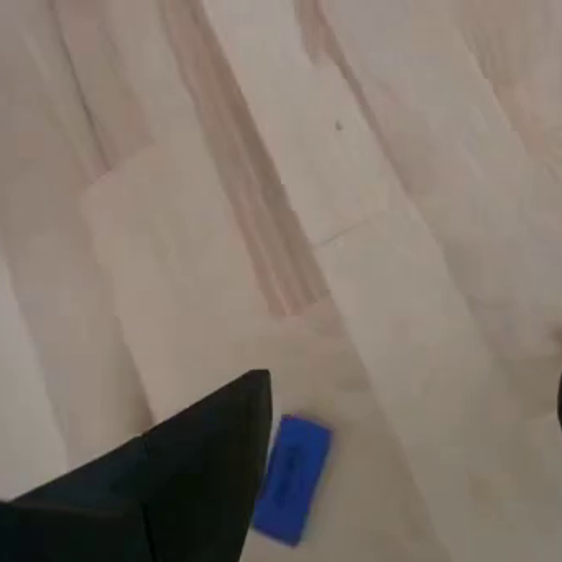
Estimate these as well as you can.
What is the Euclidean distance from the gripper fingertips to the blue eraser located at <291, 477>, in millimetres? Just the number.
116
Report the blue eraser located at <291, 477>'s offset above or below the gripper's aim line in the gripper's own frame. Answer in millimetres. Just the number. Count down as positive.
82
